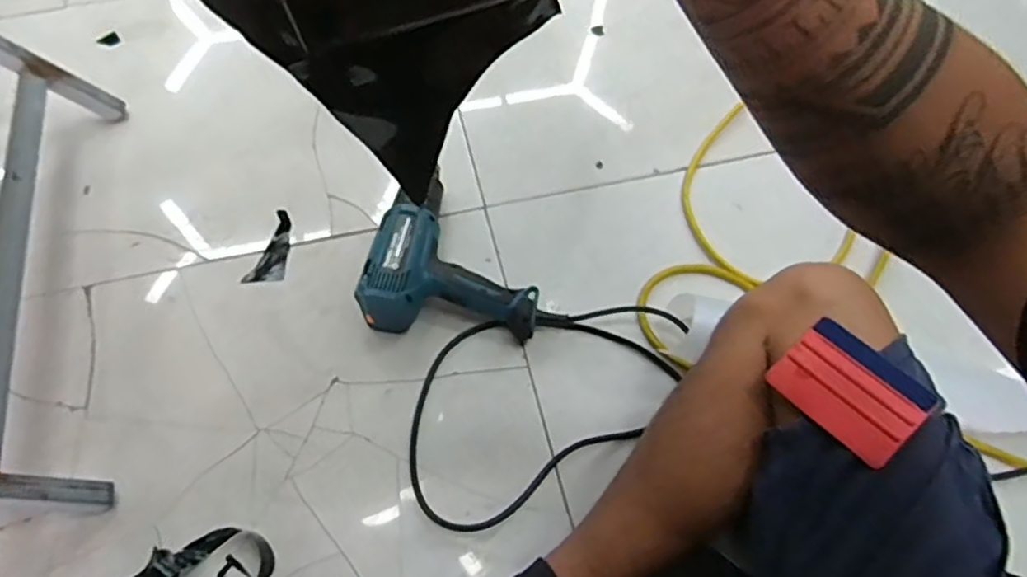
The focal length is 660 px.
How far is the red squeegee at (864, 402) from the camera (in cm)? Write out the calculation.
Opposite edges: (794, 344), (912, 436)
True size ≈ 11.3 cm
Size in pixels = √((912 − 794)² + (436 − 344)²) = 150 px
Depth = focal length × true size / size in pixels = 660 × 11.3 / 150 = 49.7 cm
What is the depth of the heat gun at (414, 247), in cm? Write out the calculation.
Opposite edges: (355, 288), (538, 289)
True size ≈ 22.0 cm
Size in pixels = √((538 − 355)² + (289 − 288)²) = 183 px
Depth = focal length × true size / size in pixels = 660 × 22.0 / 183 = 79.3 cm
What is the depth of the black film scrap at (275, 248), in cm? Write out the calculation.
Opposite edges: (285, 210), (247, 283)
True size ≈ 10.4 cm
Size in pixels = √((285 − 247)² + (283 − 210)²) = 82 px
Depth = focal length × true size / size in pixels = 660 × 10.4 / 82 = 83.7 cm
